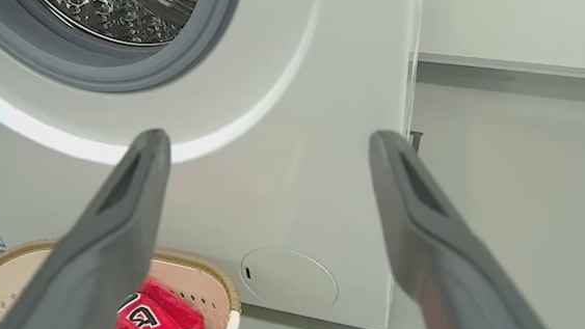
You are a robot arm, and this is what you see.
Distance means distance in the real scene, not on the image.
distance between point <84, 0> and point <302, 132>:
45.9 cm
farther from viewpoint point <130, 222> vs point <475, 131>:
Point <475, 131>
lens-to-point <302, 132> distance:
43.8 cm
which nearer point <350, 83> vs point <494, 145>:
Point <350, 83>
